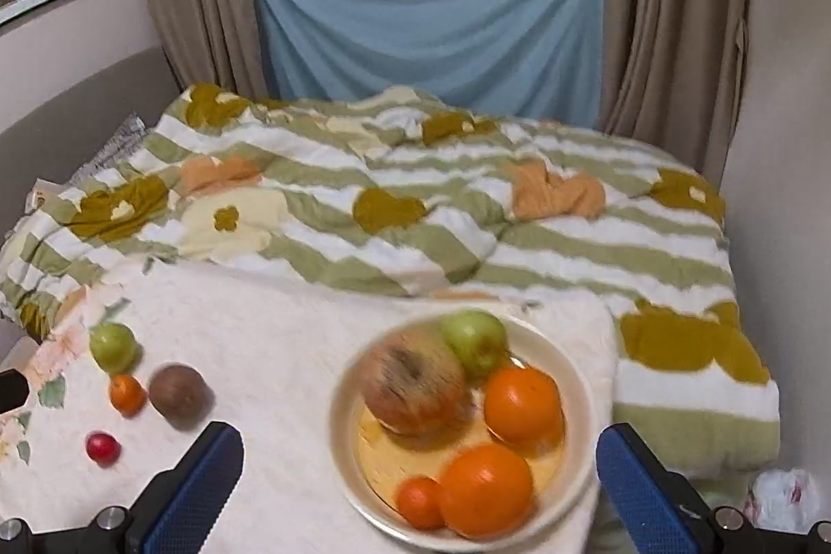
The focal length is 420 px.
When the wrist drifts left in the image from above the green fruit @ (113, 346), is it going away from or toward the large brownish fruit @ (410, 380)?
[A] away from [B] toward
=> [A] away from
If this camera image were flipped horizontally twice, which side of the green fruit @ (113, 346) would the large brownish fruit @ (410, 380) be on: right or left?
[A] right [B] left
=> [A] right
